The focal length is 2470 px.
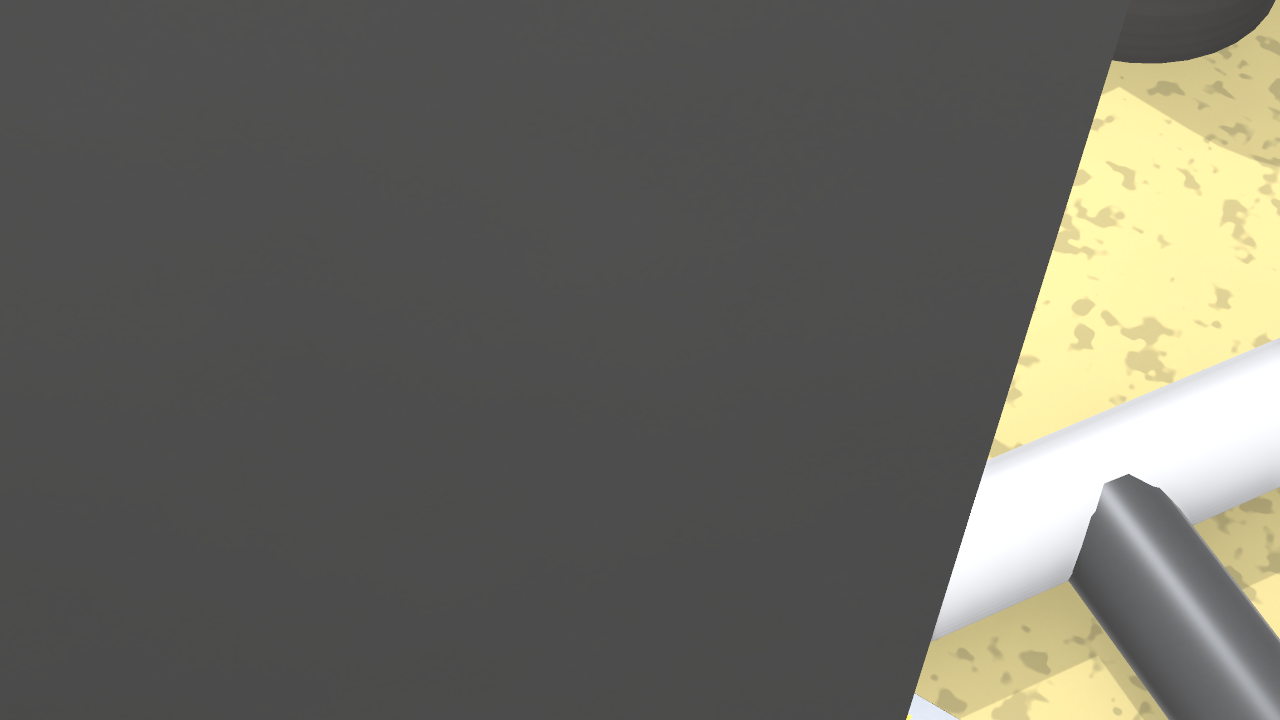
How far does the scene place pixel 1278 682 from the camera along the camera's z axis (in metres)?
0.437

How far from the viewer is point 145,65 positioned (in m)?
0.204

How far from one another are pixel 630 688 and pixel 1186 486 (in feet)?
0.678

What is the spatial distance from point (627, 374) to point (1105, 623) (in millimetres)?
241

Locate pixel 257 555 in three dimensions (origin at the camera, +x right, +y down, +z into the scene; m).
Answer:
(-0.041, 0.021, 0.264)

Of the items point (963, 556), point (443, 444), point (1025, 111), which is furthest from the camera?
point (963, 556)

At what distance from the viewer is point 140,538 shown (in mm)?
261

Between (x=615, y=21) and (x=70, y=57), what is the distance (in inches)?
1.77

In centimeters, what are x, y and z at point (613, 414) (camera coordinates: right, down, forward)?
(-0.3, 0.5, 24.5)

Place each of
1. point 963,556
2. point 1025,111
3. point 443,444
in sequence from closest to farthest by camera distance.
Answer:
point 1025,111 → point 443,444 → point 963,556

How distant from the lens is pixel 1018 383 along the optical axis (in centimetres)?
50.5

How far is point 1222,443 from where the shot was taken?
1.538ft

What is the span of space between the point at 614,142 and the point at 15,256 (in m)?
0.056

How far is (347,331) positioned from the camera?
0.233m

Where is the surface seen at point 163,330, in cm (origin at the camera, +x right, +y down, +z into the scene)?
(-4.5, -0.3, 23.2)

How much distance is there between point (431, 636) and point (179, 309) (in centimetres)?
6.3

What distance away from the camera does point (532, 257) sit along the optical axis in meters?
0.225

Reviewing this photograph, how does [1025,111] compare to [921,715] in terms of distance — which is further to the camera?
[921,715]

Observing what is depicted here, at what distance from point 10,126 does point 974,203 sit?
84 mm

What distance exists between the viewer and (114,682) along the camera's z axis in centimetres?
28.4

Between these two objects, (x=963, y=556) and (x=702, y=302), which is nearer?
(x=702, y=302)

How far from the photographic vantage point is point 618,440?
0.815ft

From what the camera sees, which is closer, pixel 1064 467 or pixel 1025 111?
pixel 1025 111
